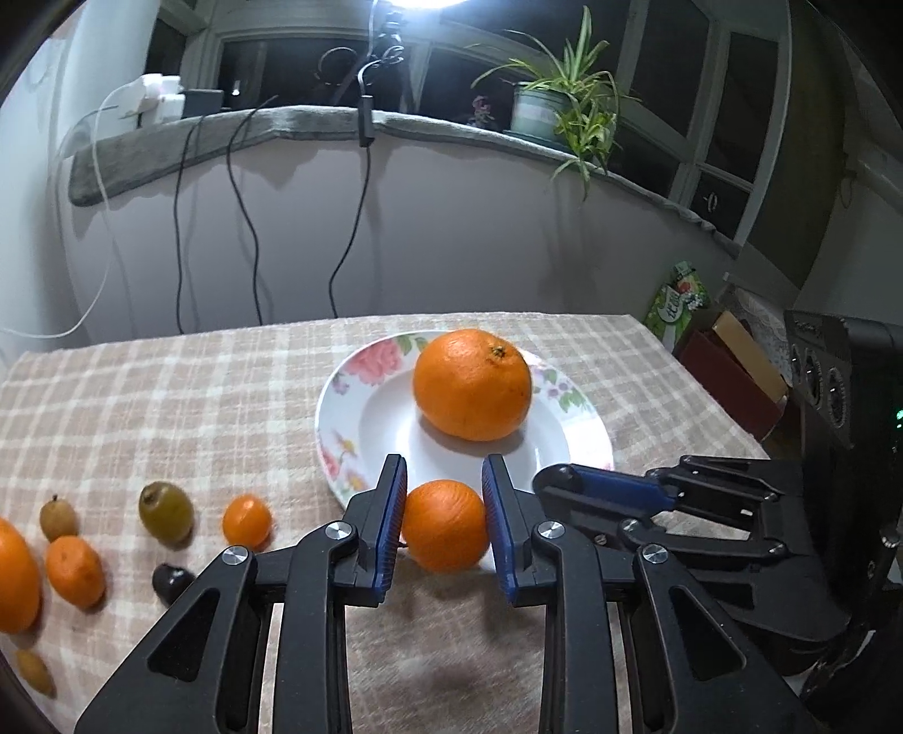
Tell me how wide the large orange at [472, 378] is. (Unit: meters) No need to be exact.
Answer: 0.07 m.
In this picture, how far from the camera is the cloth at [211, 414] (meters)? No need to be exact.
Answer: 0.19 m.
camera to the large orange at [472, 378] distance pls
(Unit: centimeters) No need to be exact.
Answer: 19 cm.
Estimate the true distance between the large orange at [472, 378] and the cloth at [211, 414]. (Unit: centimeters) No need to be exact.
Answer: 17 cm.
